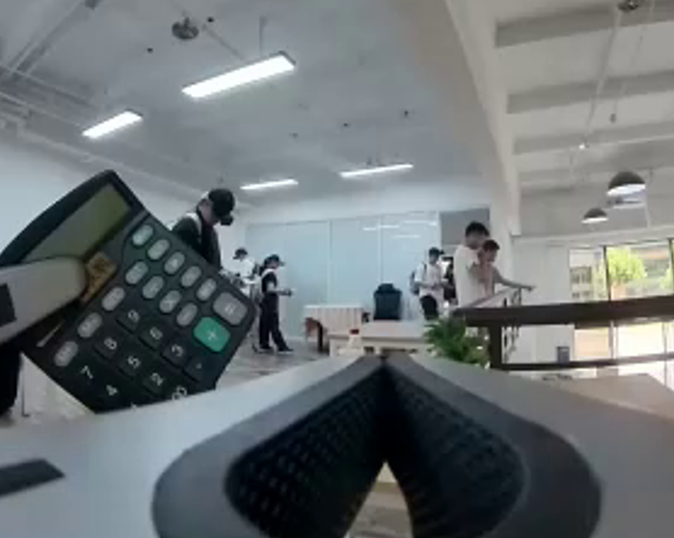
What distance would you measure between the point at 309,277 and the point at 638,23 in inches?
267.09

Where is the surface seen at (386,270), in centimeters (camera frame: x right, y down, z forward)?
(93.9, 3.8, 700.7)

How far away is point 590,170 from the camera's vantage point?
21.481 feet

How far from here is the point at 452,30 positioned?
1.244 metres

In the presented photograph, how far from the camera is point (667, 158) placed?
5337mm

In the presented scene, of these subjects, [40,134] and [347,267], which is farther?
[347,267]

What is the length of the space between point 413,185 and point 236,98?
12.102ft

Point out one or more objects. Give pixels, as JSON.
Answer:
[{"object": "calculator", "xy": [129, 292]}]

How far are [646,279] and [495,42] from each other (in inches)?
255.34

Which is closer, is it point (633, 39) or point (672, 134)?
point (633, 39)

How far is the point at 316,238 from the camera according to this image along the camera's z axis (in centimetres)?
752.5

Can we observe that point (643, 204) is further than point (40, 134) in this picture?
Yes

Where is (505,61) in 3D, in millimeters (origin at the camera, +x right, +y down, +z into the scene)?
(2112, -2545, 3789)

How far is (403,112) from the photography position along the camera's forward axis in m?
5.328

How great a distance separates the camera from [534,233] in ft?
24.377

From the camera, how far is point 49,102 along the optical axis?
4462mm

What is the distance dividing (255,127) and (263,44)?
2456 millimetres

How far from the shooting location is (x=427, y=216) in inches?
268.35
